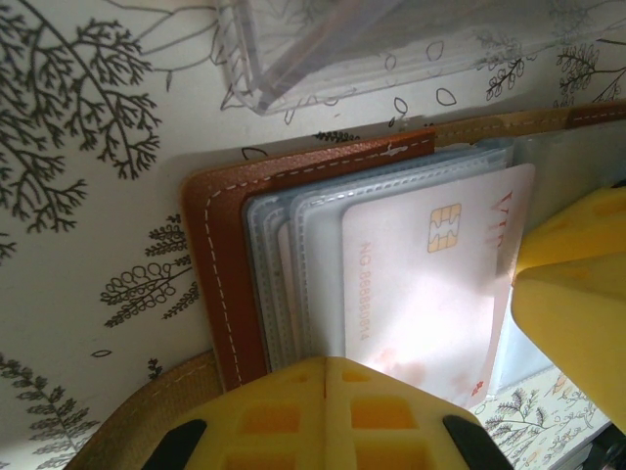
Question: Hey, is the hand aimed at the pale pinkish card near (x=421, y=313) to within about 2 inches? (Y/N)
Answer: Y

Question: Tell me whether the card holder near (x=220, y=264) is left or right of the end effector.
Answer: left

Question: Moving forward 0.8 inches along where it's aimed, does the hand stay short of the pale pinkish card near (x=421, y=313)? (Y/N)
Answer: N

